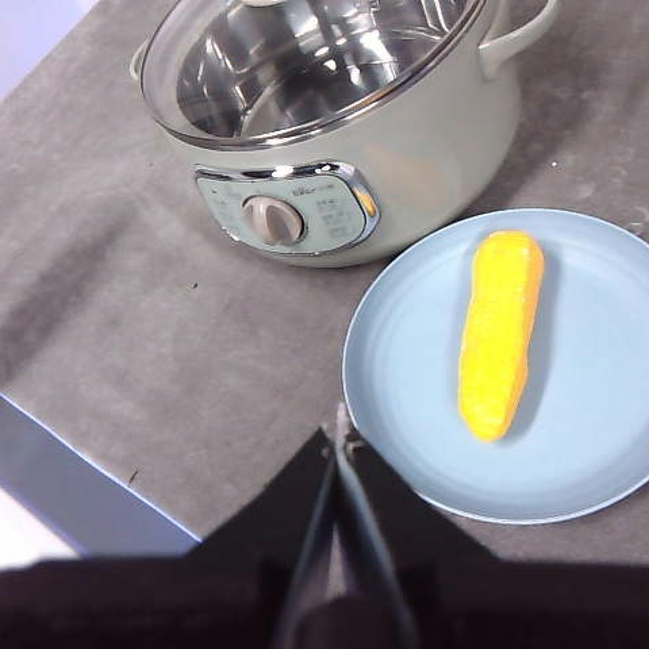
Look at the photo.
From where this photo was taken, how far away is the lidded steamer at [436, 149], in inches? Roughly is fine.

14

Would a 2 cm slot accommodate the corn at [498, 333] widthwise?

no

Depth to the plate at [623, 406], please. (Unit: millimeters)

330

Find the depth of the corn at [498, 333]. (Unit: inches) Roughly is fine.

13

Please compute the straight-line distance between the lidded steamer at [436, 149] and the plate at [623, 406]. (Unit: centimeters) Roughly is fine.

18

